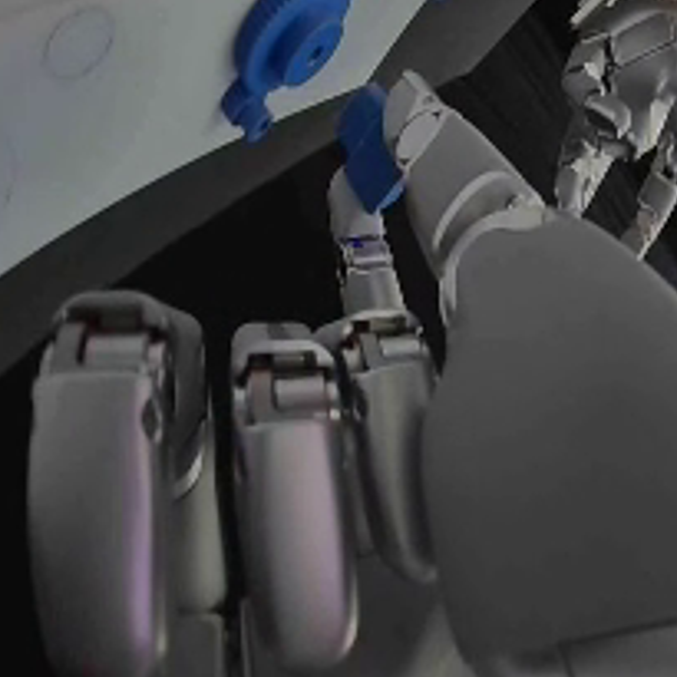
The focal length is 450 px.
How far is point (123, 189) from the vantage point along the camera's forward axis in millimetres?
201

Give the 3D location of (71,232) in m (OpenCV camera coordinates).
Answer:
(-0.132, -0.036, 0.200)

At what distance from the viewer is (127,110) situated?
0.158 metres

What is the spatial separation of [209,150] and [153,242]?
0.081m

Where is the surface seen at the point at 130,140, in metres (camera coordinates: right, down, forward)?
(-0.091, -0.063, 0.175)

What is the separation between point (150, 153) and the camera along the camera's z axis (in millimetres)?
195

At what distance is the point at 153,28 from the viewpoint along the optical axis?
133mm

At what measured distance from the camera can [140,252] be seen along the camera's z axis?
286mm

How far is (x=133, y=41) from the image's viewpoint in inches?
5.15

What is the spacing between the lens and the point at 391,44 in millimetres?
310

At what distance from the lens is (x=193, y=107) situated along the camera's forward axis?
0.192m

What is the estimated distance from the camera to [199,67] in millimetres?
172

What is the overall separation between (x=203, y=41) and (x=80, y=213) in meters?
0.081

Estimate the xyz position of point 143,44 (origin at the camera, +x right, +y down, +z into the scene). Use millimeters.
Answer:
(-71, -76, 136)
